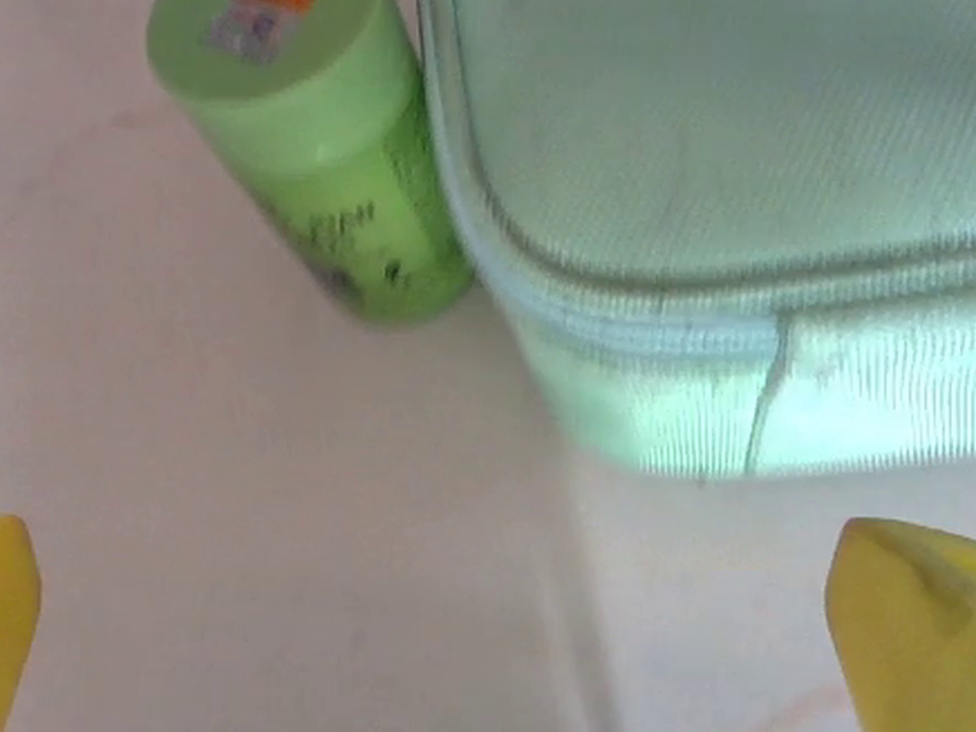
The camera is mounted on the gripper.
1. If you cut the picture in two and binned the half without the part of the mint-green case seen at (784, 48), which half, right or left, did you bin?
left
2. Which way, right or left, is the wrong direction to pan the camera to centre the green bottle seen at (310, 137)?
right
